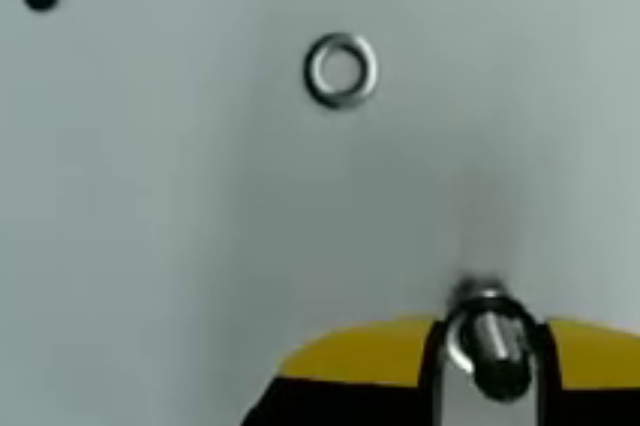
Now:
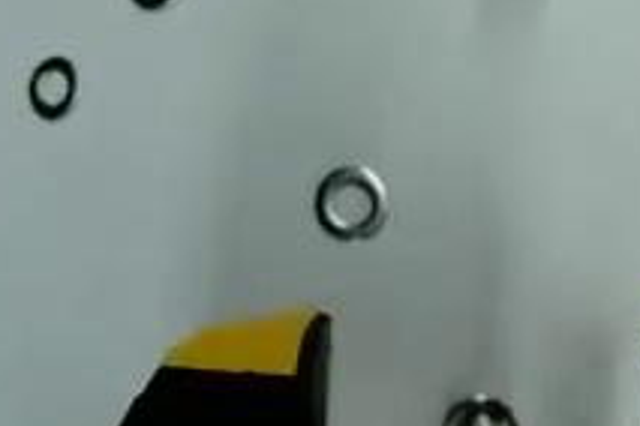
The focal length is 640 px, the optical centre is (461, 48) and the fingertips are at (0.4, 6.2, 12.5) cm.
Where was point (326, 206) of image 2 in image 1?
[314, 72]
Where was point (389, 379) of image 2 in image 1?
[381, 262]
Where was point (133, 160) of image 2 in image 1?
[123, 43]
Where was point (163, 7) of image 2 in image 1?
out of view
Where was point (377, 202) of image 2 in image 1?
[366, 68]
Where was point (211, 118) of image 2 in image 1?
out of view
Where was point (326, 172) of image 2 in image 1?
[314, 39]
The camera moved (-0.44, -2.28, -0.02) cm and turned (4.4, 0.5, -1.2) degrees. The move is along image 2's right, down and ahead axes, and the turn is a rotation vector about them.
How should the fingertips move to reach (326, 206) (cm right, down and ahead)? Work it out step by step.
Same point in image 1: (314, 72)
Lens distortion: small
Corrected for the turn = (314, 72) rotated by (-4.4, -0.5, 1.2) degrees = (306, 118)
Disparity in y = 118 - 206 = -88 px
Pixels from centre = 118 - 48 = 70 px
Depth = (focal length × move down - pixels from centre × move ahead) / disparity = (640 × (-2.28) - 70 × (-0.02)) / (-88) = (-1459.2 - (-1.4)) / (-88) = -1457.8 / (-88) = 16.6 cm
Right of the camera ≈ -3.6 cm
Down from the camera ≈ 4.3 cm
Offset = (right, down, depth) - fingertips = (-3.6, 4.3, 16.6) - (0.4, 6.2, 12.5) = (-4.0, -1.9, 4.1) cm
If I closed now, would that point be between the fingertips? no
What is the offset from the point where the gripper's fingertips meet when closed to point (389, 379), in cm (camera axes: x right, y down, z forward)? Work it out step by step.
Same point in image 1: (381, 262)
Lens distortion: too large to triangulate
Depth by eye ≈ 15.0 cm
Right of the camera ≈ -1.9 cm
Down from the camera ≈ 8.7 cm
Offset = (right, down, depth) - fingertips = (-1.9, 8.7, 15.0) - (0.4, 6.2, 12.5) = (-2.3, 2.5, 2.5) cm
If I closed now, would that point be between the fingertips? no
